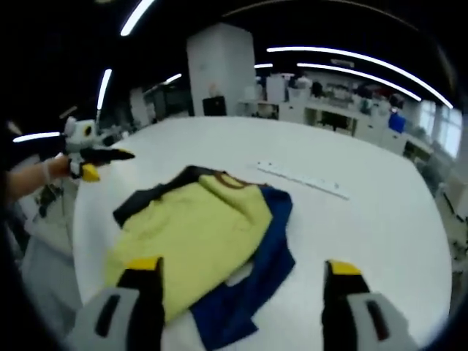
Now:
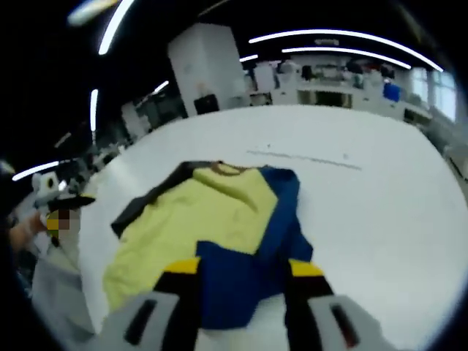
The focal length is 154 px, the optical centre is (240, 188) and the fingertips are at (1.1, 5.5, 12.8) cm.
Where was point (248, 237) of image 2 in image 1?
[243, 246]
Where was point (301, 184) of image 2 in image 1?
[294, 206]
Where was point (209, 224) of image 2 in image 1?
[210, 229]
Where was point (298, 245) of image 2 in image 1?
[285, 258]
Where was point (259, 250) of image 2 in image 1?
[253, 258]
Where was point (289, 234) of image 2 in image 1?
[279, 248]
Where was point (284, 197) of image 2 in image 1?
[278, 216]
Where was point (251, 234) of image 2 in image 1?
[246, 244]
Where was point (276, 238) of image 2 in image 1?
[268, 250]
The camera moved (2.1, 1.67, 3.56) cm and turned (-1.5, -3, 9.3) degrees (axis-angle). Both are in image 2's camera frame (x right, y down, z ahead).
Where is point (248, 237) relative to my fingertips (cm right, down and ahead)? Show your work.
Match in image 1: (243, 246)
Lens distortion: too large to triangulate
Depth by eye ≈ 19.4 cm
Right of the camera ≈ 1.0 cm
Down from the camera ≈ 6.4 cm
Offset = (right, down, depth) - fingertips = (1.0, 6.4, 19.4) - (1.1, 5.5, 12.8) = (-0.1, 0.9, 6.6) cm
Would closing now pinch that exact spot? no
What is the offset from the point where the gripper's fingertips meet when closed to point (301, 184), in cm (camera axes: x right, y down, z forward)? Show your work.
Match in image 1: (294, 206)
Lens distortion: small
With the camera's turn undone = (294, 206) rotated by (1.5, 3, -9.3) degrees = (305, 192)
Shift in y = 192 - 184 = 8 px, too small to triangulate
Depth by eye ≈ 25.8 cm
Right of the camera ≈ 10.8 cm
Down from the camera ≈ -0.6 cm
Offset = (right, down, depth) - fingertips = (10.8, -0.6, 25.8) - (1.1, 5.5, 12.8) = (9.7, -6.1, 13.0) cm
Would closing now pinch that exact spot? no
